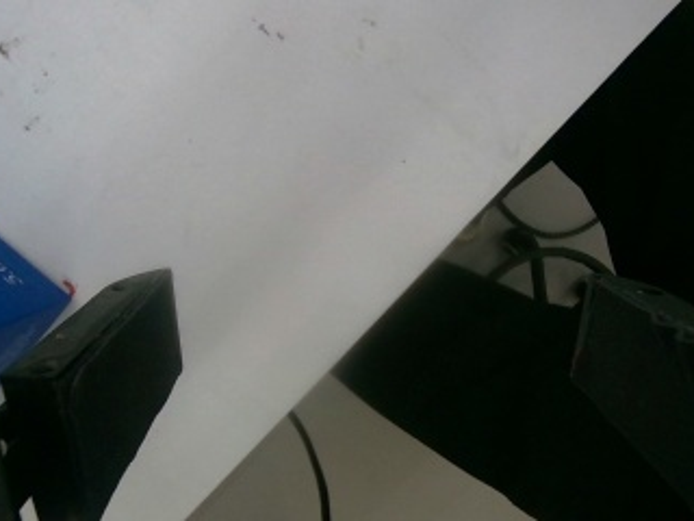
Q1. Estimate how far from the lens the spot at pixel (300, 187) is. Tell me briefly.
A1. Roughly 10.8 inches from the viewpoint.

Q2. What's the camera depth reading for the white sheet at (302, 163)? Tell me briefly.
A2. About 10.8 inches.

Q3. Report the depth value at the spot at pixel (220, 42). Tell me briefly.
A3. Depth: 10.3 inches.

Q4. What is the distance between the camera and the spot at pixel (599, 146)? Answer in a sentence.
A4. I'd say 15.5 inches.

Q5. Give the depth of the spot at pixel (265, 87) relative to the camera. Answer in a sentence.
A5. The camera is 10.5 inches from the spot at pixel (265, 87).

